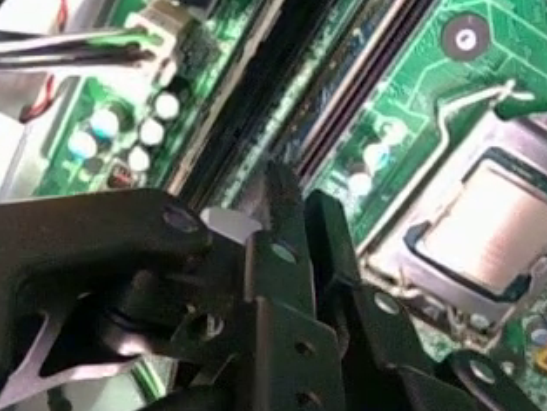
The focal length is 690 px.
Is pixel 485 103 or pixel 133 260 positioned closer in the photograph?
pixel 133 260

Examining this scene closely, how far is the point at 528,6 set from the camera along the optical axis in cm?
17.3

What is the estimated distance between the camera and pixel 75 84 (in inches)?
7.85

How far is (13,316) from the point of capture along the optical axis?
0.08 m

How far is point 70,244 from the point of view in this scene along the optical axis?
99 mm

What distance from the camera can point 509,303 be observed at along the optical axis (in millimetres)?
206

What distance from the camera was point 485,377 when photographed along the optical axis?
121 millimetres

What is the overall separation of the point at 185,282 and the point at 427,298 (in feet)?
0.37

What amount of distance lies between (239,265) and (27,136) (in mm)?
112

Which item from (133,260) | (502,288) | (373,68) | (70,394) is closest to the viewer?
(133,260)

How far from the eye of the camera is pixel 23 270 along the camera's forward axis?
8.9 cm

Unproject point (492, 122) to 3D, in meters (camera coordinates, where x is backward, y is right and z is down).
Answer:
(-0.183, 0.056, -0.021)

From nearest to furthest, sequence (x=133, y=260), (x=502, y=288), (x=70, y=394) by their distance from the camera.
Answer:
(x=133, y=260), (x=502, y=288), (x=70, y=394)

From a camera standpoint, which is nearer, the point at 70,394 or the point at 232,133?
the point at 232,133

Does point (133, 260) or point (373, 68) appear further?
point (373, 68)

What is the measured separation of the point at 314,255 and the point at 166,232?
0.04 meters

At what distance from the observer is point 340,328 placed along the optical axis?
4.89 inches

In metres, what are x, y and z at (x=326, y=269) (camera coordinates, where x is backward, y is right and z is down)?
(-0.138, 0.010, 0.013)

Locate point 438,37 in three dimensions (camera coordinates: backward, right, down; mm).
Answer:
(-178, 41, -42)

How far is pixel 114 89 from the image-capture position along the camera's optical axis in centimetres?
18.5

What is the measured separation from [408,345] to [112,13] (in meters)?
0.12

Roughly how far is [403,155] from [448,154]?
12 millimetres
